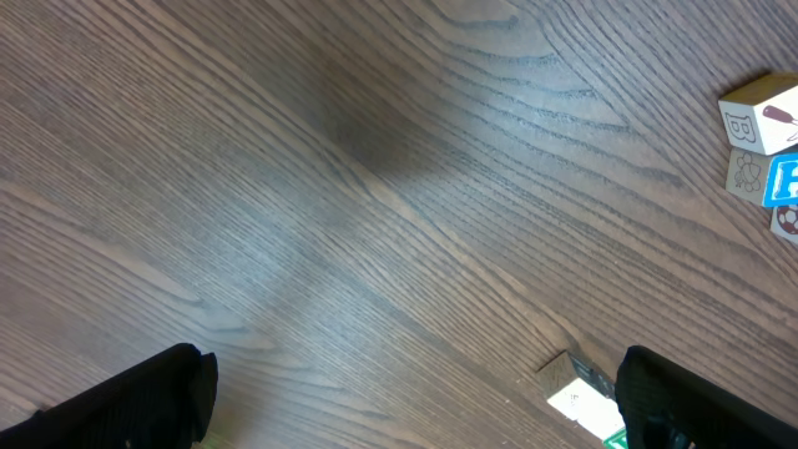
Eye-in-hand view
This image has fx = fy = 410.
Q: What lateral and vertical jog brings the TCP onto the line toward the small cube at 761,106?
A: Right 186 mm, up 36 mm.
Q: Sideways move to line up with the spoon-marked cube at 763,175, please.
A: Right 200 mm.
Q: if the hand moves 300 mm straight ahead, does it still fall short of the small cube at 761,106
(yes/no)
A: No.
Q: How far away along the pointing direction is the spoon-marked cube at 763,175 from the gripper fingertips?
A: 140 mm.
